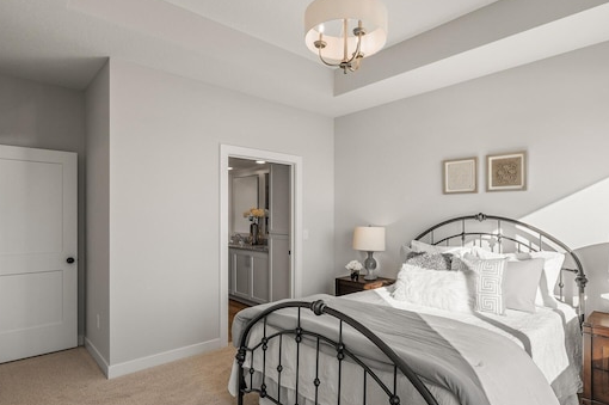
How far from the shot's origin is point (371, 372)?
1.80m

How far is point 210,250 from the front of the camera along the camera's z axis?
3974 mm

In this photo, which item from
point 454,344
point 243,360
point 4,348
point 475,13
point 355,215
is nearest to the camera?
point 454,344

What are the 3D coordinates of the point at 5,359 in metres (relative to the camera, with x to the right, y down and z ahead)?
(-2.75, 1.45, 3.72)

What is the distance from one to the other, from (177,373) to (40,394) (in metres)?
0.97

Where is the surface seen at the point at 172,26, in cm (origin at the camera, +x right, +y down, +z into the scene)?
(-100, -134, 313)

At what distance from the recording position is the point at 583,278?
287cm

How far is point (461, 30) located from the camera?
124 inches

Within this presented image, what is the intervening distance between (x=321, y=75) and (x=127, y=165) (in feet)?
6.95

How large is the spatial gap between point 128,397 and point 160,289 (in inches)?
37.5

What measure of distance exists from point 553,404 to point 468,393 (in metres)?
0.67

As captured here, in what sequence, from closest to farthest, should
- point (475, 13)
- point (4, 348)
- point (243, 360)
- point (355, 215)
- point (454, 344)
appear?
point (454, 344) → point (243, 360) → point (475, 13) → point (4, 348) → point (355, 215)

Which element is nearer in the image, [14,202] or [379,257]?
[14,202]

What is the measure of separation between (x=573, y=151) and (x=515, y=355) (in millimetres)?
2006

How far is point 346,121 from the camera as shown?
501cm

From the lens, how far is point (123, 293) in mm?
3415

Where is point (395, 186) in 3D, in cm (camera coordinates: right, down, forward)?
(104, -17, 438)

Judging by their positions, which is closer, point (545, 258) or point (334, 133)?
point (545, 258)

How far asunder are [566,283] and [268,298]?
361 cm

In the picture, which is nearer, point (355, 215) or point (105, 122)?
point (105, 122)

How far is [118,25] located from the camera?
2897 millimetres

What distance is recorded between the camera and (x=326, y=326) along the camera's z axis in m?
2.11

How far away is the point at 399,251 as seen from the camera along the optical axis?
4.32m
